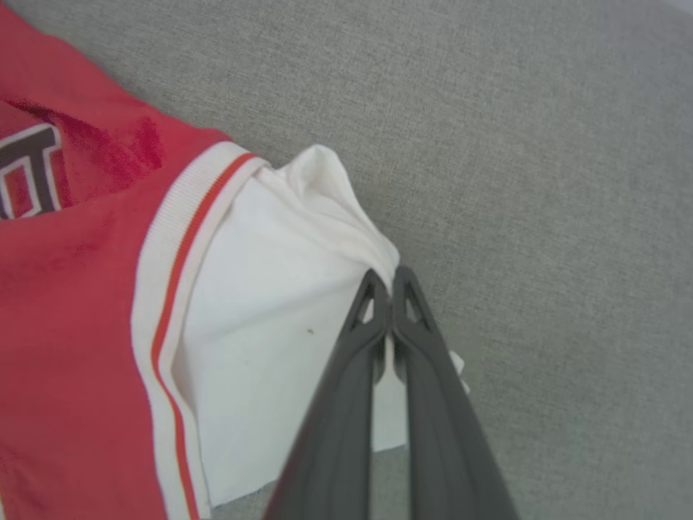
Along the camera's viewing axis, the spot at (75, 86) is 6.0 inches out.
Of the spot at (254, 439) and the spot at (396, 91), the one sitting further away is the spot at (396, 91).
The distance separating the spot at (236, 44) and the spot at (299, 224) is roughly 4.3 inches.
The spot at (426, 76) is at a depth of 7.0 inches.
